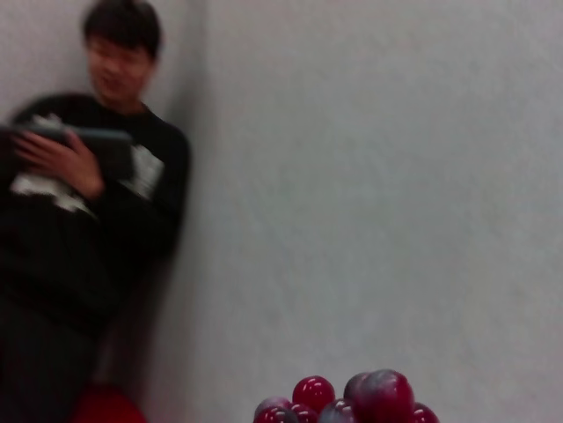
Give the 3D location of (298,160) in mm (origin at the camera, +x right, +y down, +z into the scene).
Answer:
(22, -103, 1060)

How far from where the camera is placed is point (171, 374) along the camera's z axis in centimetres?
132.5

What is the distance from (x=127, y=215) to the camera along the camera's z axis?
1329 millimetres

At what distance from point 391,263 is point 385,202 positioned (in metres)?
0.101

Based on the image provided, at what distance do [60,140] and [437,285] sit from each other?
2.995 feet

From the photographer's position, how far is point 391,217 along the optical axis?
809mm

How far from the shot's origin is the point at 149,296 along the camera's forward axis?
1.559m

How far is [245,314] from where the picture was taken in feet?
3.557

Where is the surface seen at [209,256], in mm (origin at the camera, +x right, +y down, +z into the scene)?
(-188, 107, 1288)

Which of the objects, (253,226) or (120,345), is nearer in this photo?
(253,226)

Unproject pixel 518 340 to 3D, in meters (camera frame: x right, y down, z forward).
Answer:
(0.257, 0.142, 0.598)

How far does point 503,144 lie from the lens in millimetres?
683

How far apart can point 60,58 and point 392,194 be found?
118.1 cm

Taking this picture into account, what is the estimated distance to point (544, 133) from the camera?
25.15 inches

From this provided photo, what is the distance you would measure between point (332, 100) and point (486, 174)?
0.406 meters

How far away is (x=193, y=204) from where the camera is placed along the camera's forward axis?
1446 mm

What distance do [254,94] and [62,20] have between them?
68.6 cm

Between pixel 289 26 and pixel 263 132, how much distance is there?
252 millimetres

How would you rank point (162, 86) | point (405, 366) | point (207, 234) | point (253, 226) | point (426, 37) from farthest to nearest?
point (162, 86)
point (207, 234)
point (253, 226)
point (426, 37)
point (405, 366)

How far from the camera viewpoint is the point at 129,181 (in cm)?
135.5

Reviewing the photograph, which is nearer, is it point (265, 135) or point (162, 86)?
point (265, 135)

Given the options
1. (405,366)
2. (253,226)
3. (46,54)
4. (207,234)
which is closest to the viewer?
(405,366)

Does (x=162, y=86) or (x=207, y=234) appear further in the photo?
(x=162, y=86)
